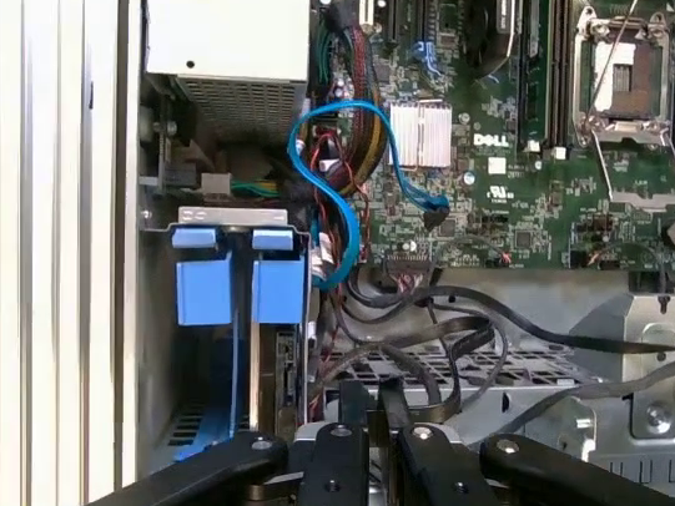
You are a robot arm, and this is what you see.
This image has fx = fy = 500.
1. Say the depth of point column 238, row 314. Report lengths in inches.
Approx. 8.9 in.
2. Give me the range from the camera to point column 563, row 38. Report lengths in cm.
Approx. 35.4 cm.
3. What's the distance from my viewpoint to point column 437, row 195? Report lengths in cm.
Approx. 35.2 cm.
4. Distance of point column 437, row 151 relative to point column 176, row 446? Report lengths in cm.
Approx. 24.6 cm.
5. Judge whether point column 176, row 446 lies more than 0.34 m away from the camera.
Nope.
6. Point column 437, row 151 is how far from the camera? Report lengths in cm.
Approx. 34.5 cm.
